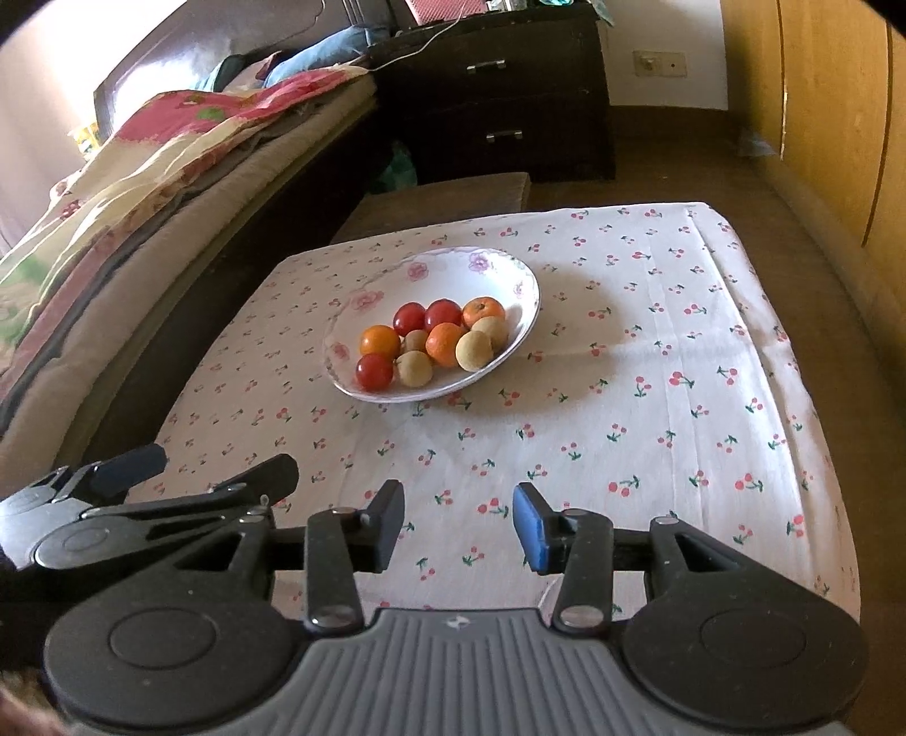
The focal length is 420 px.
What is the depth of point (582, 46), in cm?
69.8
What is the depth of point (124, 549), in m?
0.091
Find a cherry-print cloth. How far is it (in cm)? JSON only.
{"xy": [652, 392], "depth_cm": 27.2}
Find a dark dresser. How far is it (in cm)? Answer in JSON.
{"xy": [508, 90], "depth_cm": 83.7}
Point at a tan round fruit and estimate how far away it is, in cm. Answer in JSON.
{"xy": [473, 349], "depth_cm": 29.1}
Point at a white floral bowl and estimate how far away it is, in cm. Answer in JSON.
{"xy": [460, 274], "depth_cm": 39.1}
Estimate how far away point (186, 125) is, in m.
0.619
